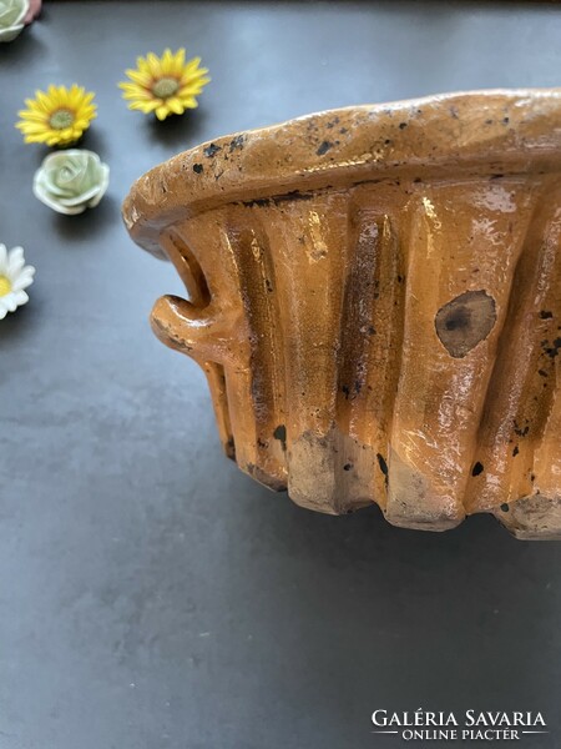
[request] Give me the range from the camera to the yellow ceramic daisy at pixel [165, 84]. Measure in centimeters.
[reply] approximately 61.2 centimetres
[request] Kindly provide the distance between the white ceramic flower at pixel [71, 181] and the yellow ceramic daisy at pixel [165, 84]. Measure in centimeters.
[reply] approximately 7.2 centimetres
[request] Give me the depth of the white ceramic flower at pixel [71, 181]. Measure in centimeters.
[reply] approximately 58.9 centimetres
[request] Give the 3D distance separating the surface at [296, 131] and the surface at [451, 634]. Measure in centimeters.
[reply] approximately 22.2 centimetres
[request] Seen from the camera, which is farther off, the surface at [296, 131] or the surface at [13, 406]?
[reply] the surface at [13, 406]
